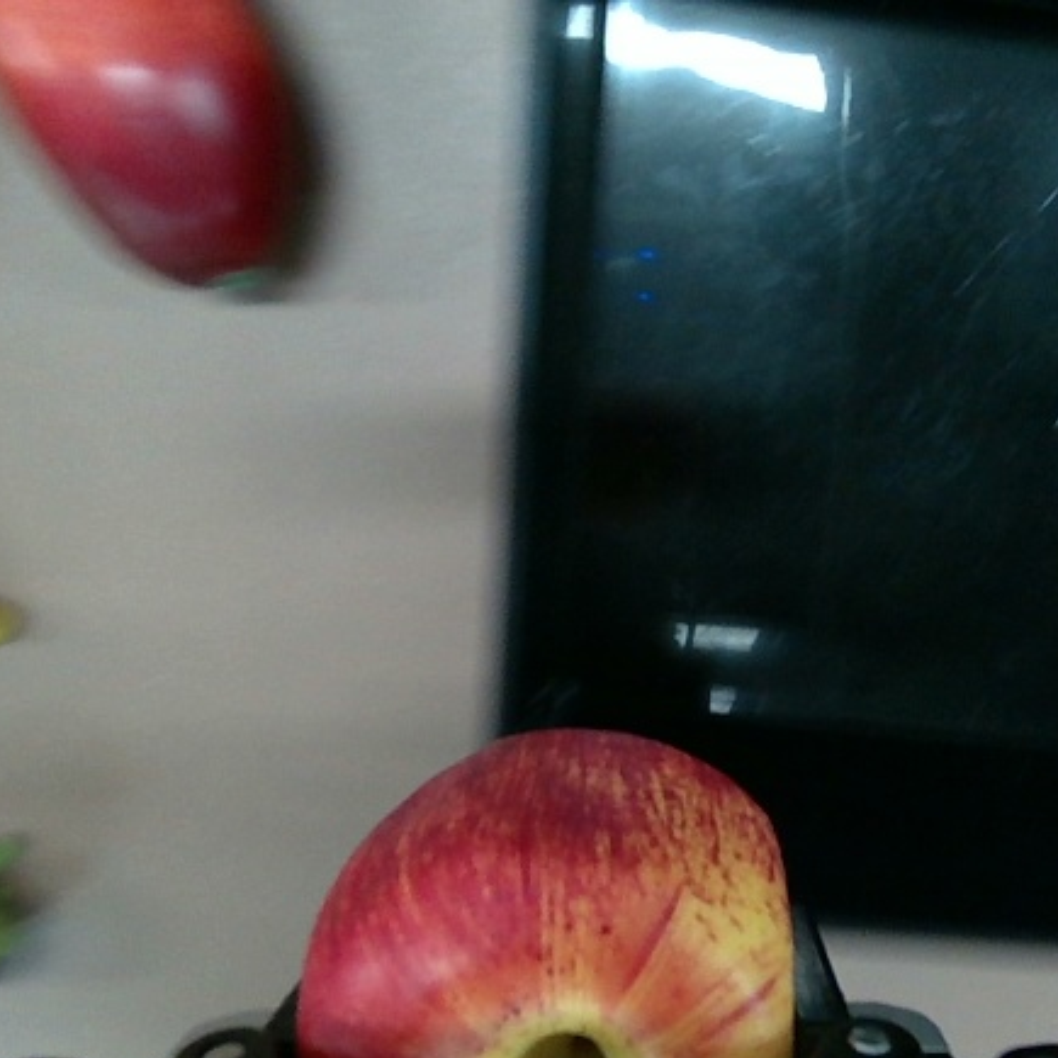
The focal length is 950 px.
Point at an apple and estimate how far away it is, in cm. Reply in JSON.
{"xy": [548, 971], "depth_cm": 11.6}
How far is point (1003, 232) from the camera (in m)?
0.269
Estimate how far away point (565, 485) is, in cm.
29.3
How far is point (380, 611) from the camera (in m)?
0.312
